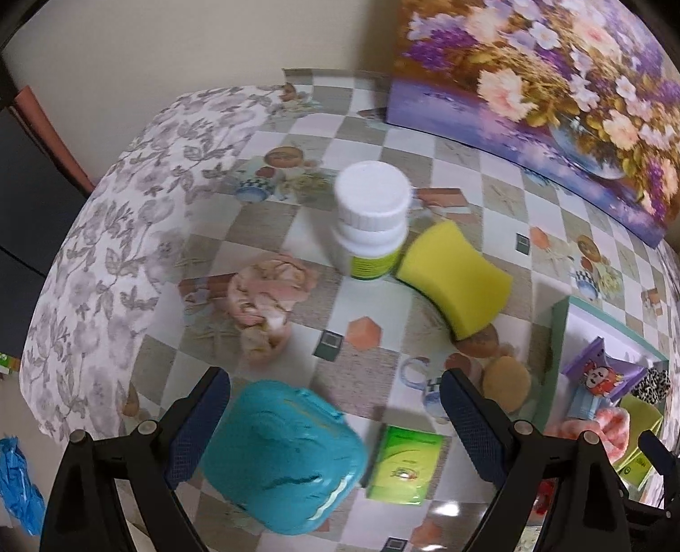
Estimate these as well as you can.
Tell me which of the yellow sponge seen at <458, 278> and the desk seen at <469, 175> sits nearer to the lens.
the yellow sponge
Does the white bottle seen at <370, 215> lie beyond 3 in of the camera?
yep
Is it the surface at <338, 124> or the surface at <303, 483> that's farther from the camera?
the surface at <338, 124>
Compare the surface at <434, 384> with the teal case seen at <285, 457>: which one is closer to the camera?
the teal case seen at <285, 457>
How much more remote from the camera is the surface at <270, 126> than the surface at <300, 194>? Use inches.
about 2.3 in
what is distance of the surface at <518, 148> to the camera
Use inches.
about 11.9 in
